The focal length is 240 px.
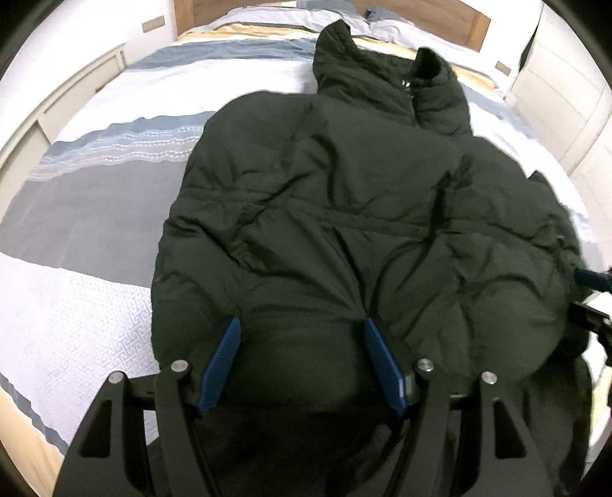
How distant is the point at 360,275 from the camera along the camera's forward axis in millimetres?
119

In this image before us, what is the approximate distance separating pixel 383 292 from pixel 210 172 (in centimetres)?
12.5

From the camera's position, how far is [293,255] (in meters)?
0.12

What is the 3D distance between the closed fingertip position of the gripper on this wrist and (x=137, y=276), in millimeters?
151

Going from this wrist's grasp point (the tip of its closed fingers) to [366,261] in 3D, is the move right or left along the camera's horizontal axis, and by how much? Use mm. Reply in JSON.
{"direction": "right", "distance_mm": 34}

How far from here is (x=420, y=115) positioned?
0.25m

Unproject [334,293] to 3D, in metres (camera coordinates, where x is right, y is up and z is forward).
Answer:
(0.015, -0.018, 0.112)

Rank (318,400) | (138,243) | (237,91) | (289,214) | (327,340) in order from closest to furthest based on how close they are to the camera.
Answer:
(318,400)
(327,340)
(289,214)
(138,243)
(237,91)

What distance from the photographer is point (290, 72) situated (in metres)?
0.37

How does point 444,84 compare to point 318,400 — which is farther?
point 444,84

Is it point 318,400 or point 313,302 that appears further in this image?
point 313,302

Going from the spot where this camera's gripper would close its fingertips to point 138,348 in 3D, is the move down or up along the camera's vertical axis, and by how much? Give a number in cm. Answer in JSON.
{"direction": "down", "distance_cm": 3.5}

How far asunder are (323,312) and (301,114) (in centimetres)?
12.9

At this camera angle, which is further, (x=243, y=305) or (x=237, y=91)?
(x=237, y=91)

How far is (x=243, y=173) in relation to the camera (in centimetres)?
13.3

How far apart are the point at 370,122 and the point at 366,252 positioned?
0.09m

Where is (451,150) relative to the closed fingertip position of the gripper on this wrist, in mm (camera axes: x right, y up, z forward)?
(106, 110, 1)

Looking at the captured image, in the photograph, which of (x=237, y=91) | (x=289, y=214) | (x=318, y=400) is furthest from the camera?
(x=237, y=91)

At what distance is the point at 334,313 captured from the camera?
0.11m

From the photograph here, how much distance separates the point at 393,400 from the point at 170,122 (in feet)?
1.24

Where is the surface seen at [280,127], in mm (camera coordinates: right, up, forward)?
(-15, 87, 141)

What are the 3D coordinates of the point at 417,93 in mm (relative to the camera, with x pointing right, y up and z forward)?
(167, 239, 252)

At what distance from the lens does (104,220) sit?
0.19 m

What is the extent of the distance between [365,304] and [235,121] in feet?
0.47

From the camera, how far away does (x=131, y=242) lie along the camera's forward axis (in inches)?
7.19

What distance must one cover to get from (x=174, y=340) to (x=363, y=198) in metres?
0.12

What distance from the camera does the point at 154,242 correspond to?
0.19m
